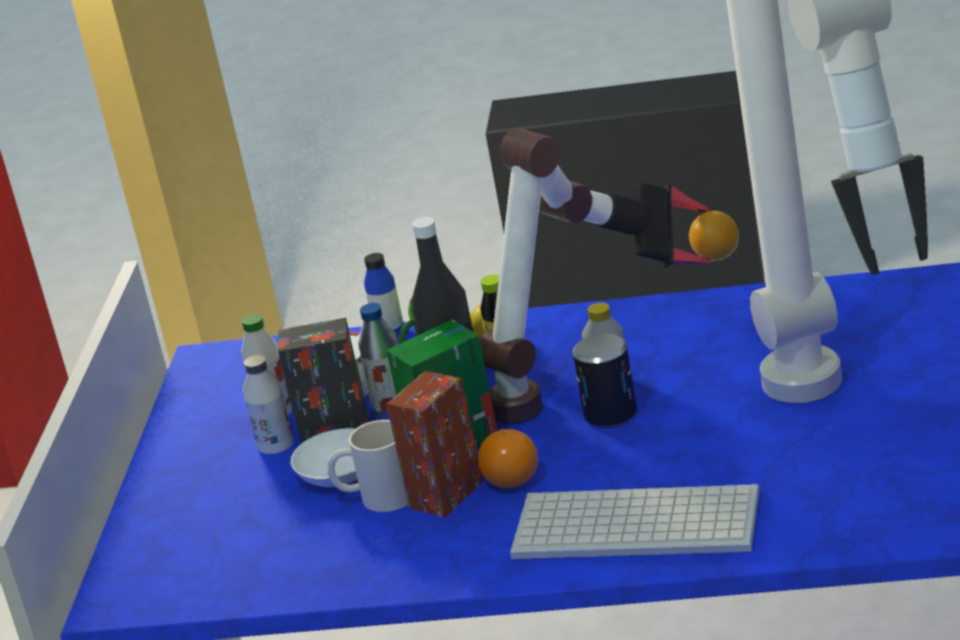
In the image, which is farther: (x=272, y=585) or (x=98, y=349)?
(x=98, y=349)

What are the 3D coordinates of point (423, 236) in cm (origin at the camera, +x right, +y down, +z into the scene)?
(-7.6, -11.2, 300.9)

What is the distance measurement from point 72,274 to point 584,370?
2762mm

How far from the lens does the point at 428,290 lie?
3036mm

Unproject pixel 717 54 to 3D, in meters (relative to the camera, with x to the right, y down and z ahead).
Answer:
(0.637, -0.713, 6.043)

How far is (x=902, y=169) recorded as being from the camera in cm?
258.6

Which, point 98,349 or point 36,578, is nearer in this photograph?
point 36,578

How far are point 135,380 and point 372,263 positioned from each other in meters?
0.395

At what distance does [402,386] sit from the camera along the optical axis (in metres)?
2.997

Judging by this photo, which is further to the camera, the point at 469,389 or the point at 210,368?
the point at 210,368

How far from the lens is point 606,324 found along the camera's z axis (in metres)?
3.087

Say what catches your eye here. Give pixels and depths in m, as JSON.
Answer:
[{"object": "mug", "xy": [373, 467], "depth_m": 2.935}, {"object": "box", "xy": [434, 443], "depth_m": 2.883}]

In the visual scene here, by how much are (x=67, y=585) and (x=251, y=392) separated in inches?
14.32

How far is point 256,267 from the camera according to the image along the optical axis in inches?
193.22

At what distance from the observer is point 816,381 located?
300.8 centimetres

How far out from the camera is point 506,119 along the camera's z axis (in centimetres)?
468.0

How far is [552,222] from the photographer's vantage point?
473.2 cm

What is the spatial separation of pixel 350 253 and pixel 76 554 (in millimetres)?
2400
